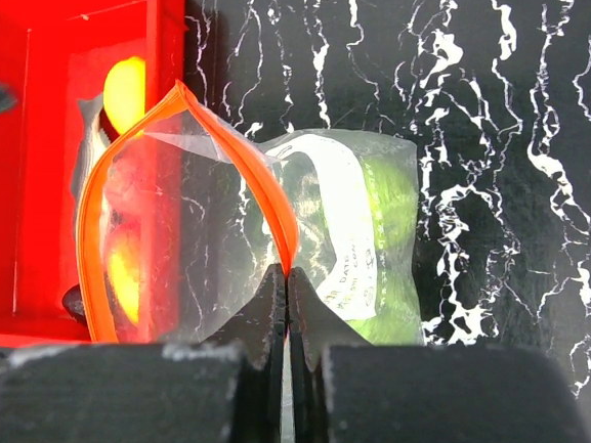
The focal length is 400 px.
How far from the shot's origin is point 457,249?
368 mm

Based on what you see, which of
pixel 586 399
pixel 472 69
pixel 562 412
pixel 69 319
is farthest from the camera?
pixel 69 319

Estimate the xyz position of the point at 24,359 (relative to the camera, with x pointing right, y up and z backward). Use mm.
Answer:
(-23, -12, -34)

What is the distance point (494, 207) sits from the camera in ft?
1.19

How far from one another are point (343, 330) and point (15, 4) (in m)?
0.63

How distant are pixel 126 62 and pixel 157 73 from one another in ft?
0.20

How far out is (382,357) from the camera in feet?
0.11

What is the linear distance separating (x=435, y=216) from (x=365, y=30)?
20.5 centimetres

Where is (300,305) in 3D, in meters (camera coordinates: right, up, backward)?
(0.001, -0.021, -0.102)

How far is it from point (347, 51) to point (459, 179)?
0.572 ft

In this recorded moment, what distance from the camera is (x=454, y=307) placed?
36.5cm

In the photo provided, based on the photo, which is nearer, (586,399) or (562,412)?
(562,412)

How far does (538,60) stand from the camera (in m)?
0.36

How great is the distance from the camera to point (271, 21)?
445mm

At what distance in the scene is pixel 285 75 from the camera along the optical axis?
17.13 inches

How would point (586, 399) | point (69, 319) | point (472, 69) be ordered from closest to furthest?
point (586, 399), point (472, 69), point (69, 319)

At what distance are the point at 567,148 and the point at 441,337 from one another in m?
0.20

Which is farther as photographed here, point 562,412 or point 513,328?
point 513,328

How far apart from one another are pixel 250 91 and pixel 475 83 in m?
0.23

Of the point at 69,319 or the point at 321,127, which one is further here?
the point at 69,319

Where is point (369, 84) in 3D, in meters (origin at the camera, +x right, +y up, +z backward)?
(0.075, 0.139, -0.406)

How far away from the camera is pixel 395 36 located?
0.40 meters

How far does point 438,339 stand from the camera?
367 millimetres
